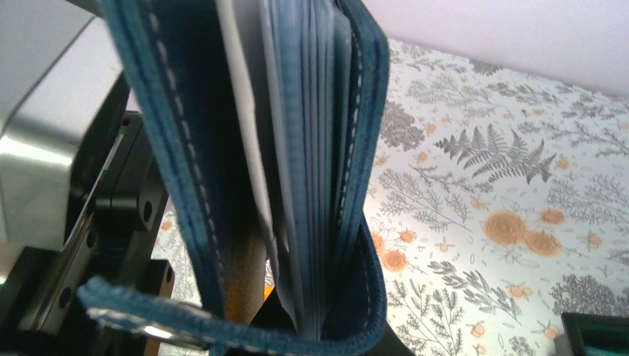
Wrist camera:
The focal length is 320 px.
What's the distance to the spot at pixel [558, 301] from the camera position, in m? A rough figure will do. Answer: ~0.34 metres
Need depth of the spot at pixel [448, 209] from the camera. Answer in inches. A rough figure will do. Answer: ~17 inches
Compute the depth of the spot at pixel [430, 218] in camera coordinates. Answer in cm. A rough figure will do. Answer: ~43 centimetres
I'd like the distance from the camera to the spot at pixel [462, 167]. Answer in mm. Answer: ~459 millimetres
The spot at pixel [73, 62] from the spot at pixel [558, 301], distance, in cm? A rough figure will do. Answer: ~44 centimetres
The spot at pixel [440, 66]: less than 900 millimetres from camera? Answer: yep
